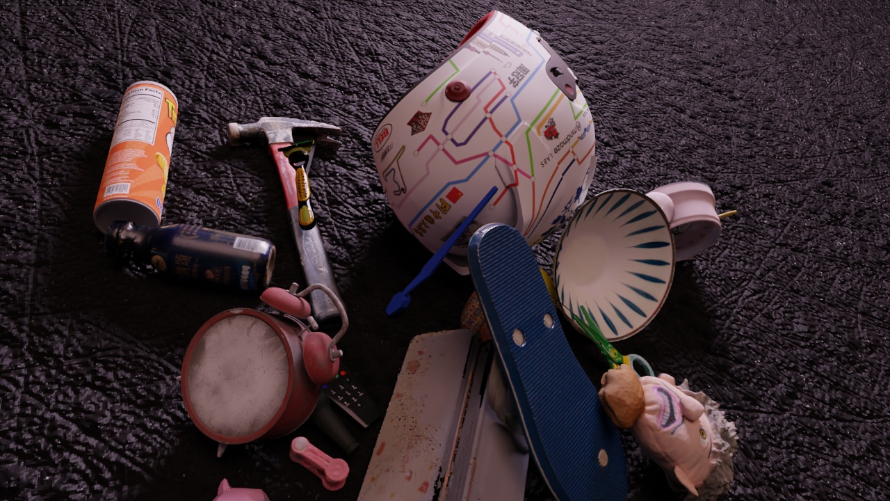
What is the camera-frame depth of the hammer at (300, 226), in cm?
74.8
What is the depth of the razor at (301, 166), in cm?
73.6
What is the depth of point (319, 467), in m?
0.533
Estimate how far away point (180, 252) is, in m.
0.622
